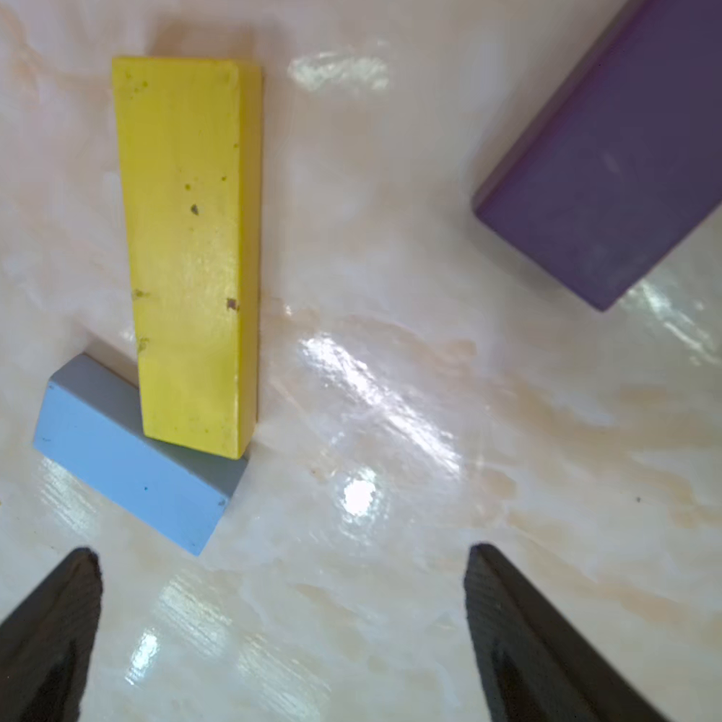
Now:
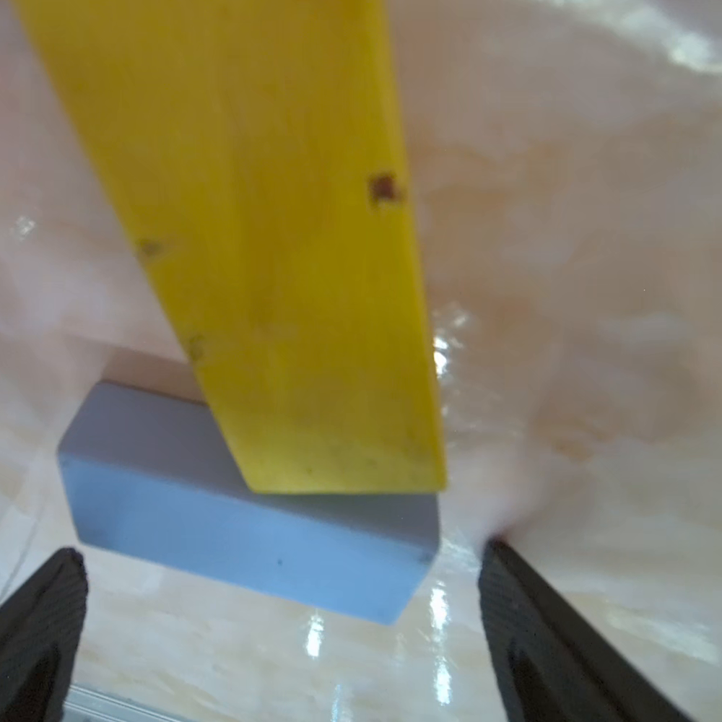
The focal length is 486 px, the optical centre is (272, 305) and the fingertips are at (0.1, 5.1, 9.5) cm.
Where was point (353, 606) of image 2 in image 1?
[175, 532]
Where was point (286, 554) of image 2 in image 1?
[151, 483]
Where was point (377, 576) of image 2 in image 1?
[196, 510]
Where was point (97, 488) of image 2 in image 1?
[61, 407]
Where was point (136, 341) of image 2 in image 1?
[110, 338]
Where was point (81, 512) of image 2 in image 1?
[41, 424]
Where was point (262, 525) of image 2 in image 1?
[144, 458]
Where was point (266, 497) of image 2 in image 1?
[150, 440]
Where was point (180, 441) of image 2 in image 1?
[115, 398]
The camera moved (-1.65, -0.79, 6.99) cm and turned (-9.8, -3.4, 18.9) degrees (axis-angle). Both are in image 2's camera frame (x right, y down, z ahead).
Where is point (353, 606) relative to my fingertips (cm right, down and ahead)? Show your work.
In image 1: (175, 532)
Lens distortion: small
Without the rotation = (175, 532) rotated by (9.8, 3.4, -18.9) degrees = (269, 451)
Disparity in y = 451 - 606 = -155 px
Pixels from centre = 451 - 305 = 146 px
Depth = (focal length × move down - pixels from centre × move ahead) / disparity = (486 × (-0.79) - 146 × 6.99) / (-155) = (-383.94 - 1020.54) / (-155) = -1404.48 / (-155) = 9.1 cm
Right of the camera ≈ 1.5 cm
Down from the camera ≈ 5.2 cm
From the fingertips = (right, down, depth) - fingertips = (1.5, 5.2, 9.1) - (0.1, 5.1, 9.5) = (1.4, 0.1, -0.4) cm
Between the fingers? yes
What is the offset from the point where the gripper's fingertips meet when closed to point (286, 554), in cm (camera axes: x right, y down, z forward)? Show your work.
In image 1: (151, 483)
Lens distortion: small
Without the rotation = (151, 483) rotated by (9.8, 3.4, -18.9) degrees = (233, 416)
Disparity in y = 416 - 554 = -138 px
Pixels from centre = 416 - 305 = 111 px
Depth = (focal length × move down - pixels from centre × move ahead) / disparity = (486 × (-0.79) - 111 × 6.99) / (-138) = (-383.94 - 775.89) / (-138) = -1159.83 / (-138) = 8.4 cm
Right of the camera ≈ 0.2 cm
Down from the camera ≈ 4.0 cm
From the fingertips = (right, down, depth) - fingertips = (0.2, 4.0, 8.4) - (0.1, 5.1, 9.5) = (0.1, -1.1, -1.1) cm
Between the fingers? maybe
